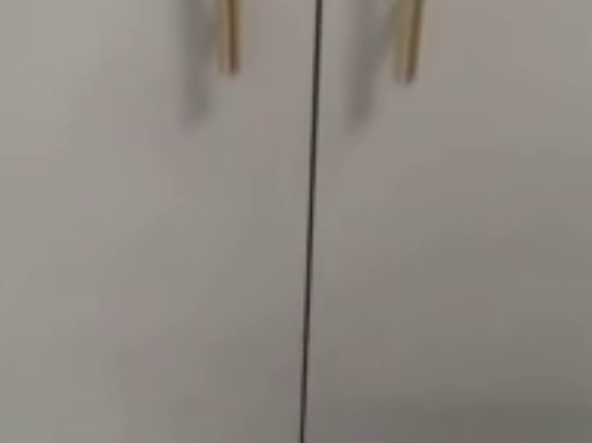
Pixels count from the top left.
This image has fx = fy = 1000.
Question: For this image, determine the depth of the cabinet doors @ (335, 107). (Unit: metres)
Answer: approximately 0.466 metres

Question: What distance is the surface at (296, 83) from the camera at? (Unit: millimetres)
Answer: approximately 458 millimetres

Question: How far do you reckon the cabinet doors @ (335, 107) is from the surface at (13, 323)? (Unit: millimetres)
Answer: approximately 237 millimetres

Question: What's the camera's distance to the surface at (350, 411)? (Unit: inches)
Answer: approximately 24.3 inches

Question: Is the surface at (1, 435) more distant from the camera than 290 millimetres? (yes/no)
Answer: yes

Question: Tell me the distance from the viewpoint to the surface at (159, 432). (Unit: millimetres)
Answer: approximately 638 millimetres

